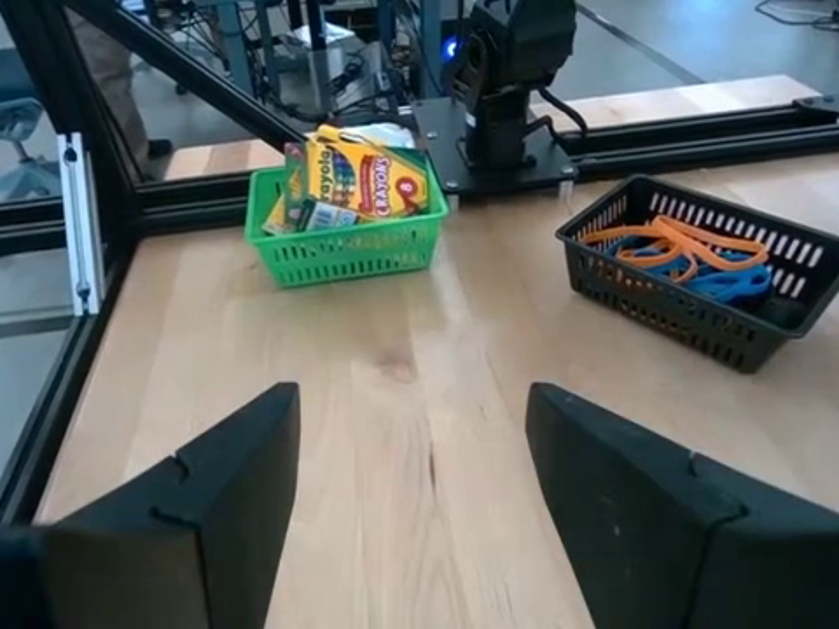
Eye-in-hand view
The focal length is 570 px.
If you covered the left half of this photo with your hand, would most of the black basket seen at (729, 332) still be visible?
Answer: yes
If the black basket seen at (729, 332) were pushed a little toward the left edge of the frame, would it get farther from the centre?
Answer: no
